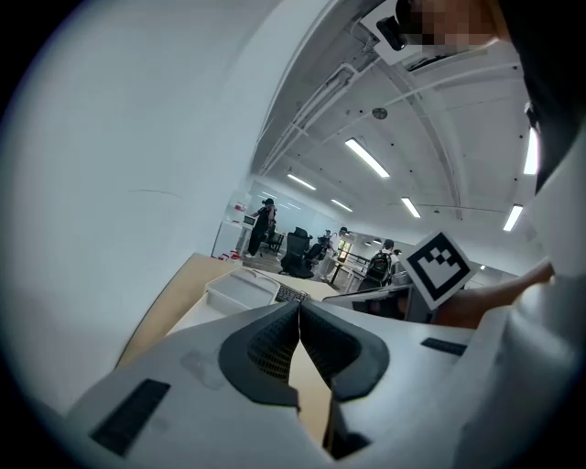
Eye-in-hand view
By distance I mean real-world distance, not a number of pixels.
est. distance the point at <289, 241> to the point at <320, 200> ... 3.24 m.
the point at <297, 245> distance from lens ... 2.51 m.
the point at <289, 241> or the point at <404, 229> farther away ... The point at <404, 229>.
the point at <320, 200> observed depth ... 5.15 m.
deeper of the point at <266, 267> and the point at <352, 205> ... The point at <352, 205>.
